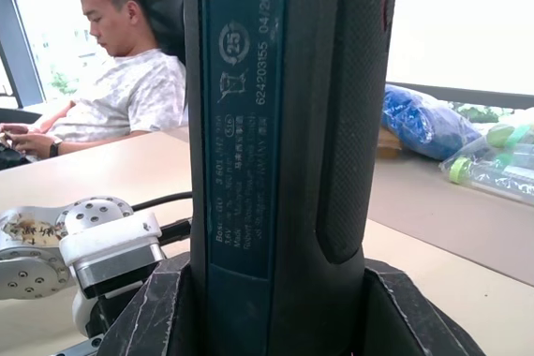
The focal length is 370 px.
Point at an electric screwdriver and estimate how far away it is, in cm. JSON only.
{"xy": [285, 102], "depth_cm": 5.8}
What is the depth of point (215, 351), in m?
0.078
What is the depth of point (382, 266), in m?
0.081
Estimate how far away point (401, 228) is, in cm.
41.0
